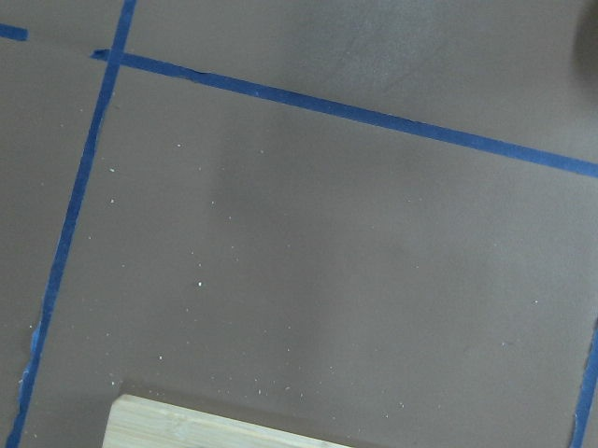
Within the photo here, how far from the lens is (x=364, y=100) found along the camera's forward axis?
0.324 meters

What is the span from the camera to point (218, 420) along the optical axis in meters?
0.314

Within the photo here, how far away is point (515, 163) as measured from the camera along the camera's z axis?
0.319 metres

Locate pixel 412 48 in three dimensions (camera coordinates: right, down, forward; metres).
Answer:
(0.084, -0.131, 0.324)

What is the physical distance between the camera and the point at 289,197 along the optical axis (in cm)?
32.4

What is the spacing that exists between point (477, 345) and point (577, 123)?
0.592 ft

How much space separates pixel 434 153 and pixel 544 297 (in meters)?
0.133

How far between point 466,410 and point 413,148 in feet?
0.645

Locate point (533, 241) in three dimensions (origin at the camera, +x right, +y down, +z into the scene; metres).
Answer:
(0.172, 0.014, 0.318)

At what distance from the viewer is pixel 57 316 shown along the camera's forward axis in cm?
32.8

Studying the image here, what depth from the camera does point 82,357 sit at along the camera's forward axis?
1.072 ft

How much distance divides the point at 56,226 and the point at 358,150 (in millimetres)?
236

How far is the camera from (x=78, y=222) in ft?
1.079

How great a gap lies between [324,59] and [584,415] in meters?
0.326

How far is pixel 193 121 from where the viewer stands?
1.075 feet

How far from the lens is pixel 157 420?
0.307 m

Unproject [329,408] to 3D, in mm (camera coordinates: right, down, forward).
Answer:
(22, 138, 320)

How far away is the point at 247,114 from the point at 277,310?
0.491 ft
